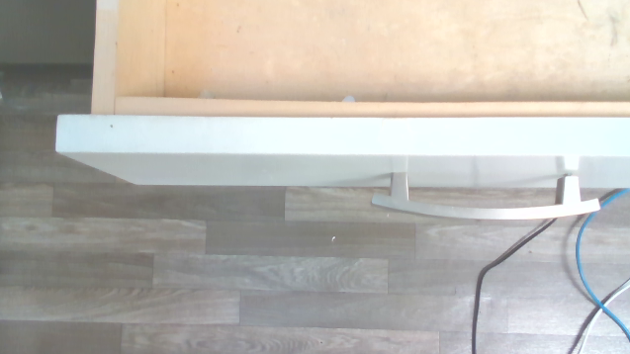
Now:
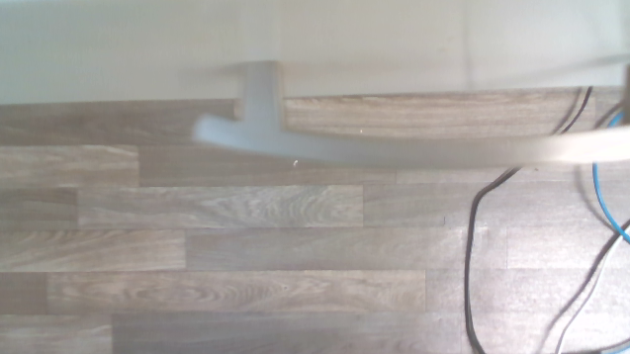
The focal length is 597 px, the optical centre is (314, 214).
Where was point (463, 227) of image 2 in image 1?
[470, 297]
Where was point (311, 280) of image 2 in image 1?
[343, 336]
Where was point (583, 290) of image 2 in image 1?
[570, 353]
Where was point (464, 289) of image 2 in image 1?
[471, 349]
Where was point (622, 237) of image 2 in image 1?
[602, 310]
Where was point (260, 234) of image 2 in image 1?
[302, 296]
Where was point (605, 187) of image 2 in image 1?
[587, 268]
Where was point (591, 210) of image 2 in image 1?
[576, 286]
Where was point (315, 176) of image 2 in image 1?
[349, 250]
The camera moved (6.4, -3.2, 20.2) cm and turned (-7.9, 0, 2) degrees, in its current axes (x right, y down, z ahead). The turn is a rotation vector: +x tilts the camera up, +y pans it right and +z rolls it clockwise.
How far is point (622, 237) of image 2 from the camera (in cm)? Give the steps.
Same point in image 1: (602, 310)
Lens distortion: small
With the camera's turn undone = (602, 310) rotated by (7.9, 0, -2) degrees = (600, 217)
Shift in x = 600 - 622 = -22 px
Pixels from centre = 600 - 314 = 286 px
Depth = (focal length * move right - pixels from centre * move ahead) / shift = (597 * 6.4 - 286 * 20.2) / (-22) = (3820.8 - 5777.2) / (-22) = -1956.4 / (-22) = 88.9 cm
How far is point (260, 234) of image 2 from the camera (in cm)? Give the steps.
Same point in image 1: (302, 296)
Lens distortion: small
With the camera's turn undone = (302, 296) rotated by (7.9, 0, -2) degrees = (304, 214)
Shift in x = 304 - 260 = 44 px
Pixels from centre = 304 - 314 = -10 px
Depth = (focal length * move right - pixels from centre * move ahead) / shift = (597 * 6.4 - (-10) * 20.2) / 44 = (3820.8 - (-202)) / 44 = 4022.8 / 44 = 91.4 cm
